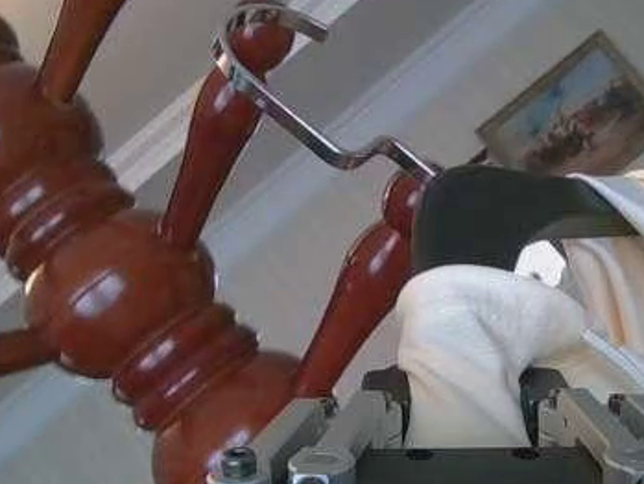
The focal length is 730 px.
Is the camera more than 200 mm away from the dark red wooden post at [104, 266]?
yep
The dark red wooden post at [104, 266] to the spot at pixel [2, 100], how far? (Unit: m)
0.090 m
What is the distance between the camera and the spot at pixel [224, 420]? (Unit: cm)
32.0 cm
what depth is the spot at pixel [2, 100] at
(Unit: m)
0.342 m
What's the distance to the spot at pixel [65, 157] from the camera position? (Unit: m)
0.352 m
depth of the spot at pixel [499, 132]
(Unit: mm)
3504 mm
